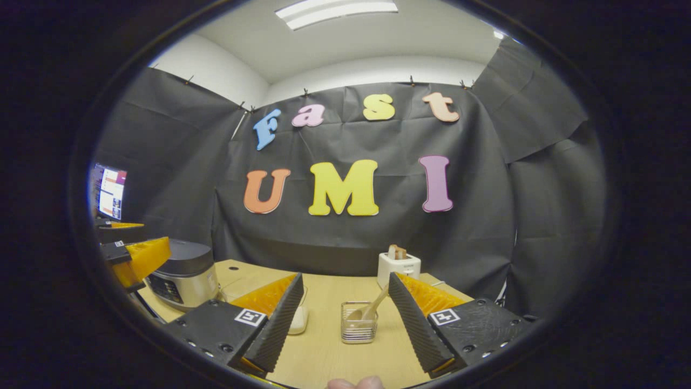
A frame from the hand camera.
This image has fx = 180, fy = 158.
Between the point at (410, 262) and the chopstick holder at (358, 323), what's the distance?
A) 58.6 centimetres
B) 34.3 centimetres
C) 100.1 centimetres
D) 171.1 centimetres
=> B
Please compare the chopstick holder at (358, 323) and the point at (357, 150) and say which is nearer to the camera.
A) the chopstick holder at (358, 323)
B) the point at (357, 150)
=> A
Seen from the camera, which is farther off, the point at (241, 115) or the point at (465, 305)?
A) the point at (465, 305)
B) the point at (241, 115)
=> B
Okay, the point at (410, 262) versus the point at (228, 267): which one's closer to the camera?
A) the point at (228, 267)
B) the point at (410, 262)
=> B
How far away from the viewer does the point at (473, 179) sit?
A) 213.3 centimetres
B) 123.2 centimetres
C) 71.2 centimetres
=> C
Between the point at (465, 305) and the point at (368, 81), what's the distance?
A) 172.3 centimetres
B) 115.8 centimetres
=> A
